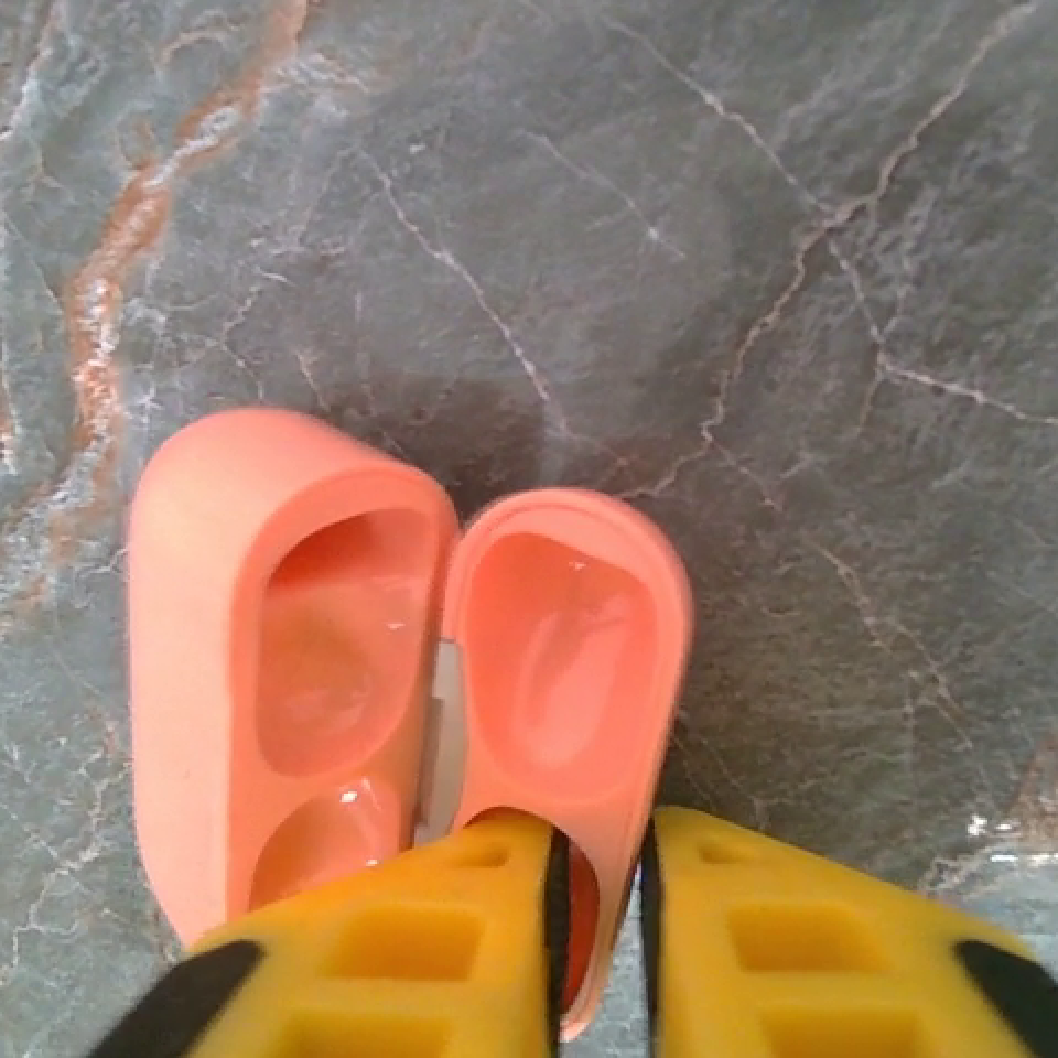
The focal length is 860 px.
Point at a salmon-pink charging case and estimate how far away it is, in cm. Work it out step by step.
Position in the image: (303, 567)
Edge pixels: (131, 651), (656, 779)
Size in the image = √((656 − 131)² + (779 − 651)²) = 540 px
True size ≈ 4.7 cm
Depth = focal length × true size / size in the image = 860 × 4.7 / 540 = 7.5 cm
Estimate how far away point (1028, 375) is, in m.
0.071
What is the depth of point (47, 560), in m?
0.109
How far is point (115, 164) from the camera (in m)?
0.089
